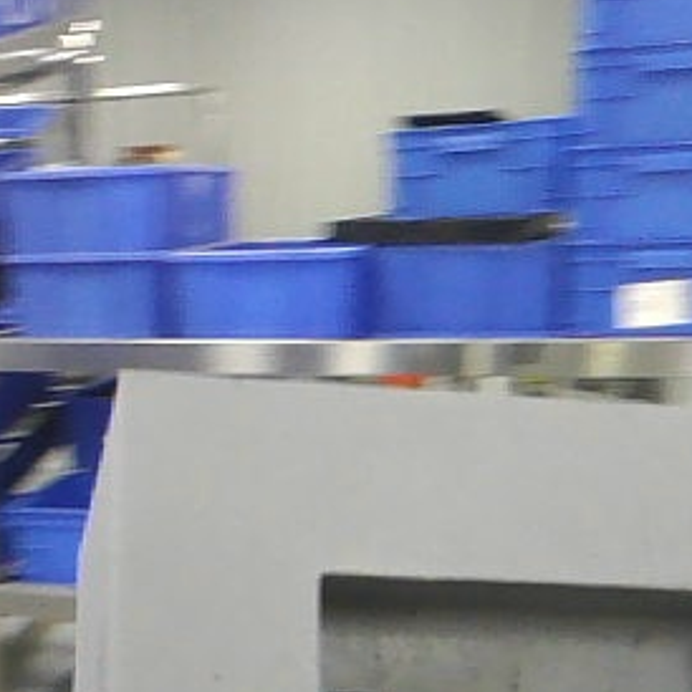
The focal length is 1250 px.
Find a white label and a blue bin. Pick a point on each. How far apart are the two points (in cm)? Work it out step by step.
White label: pixel (647, 304), depth ≈ 208.1 cm
Blue bin: pixel (243, 291), depth ≈ 220.8 cm
Offset across the image ≈ 66.5 cm
Depth offset = 220.8 − 208.1 = 12.7 cm
Total distance = √(offset across the image² + depth offset²) = √(66.5² + 12.7²) = 67.7 cm
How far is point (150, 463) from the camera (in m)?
0.122
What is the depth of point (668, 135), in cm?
202.0
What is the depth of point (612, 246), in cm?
208.0
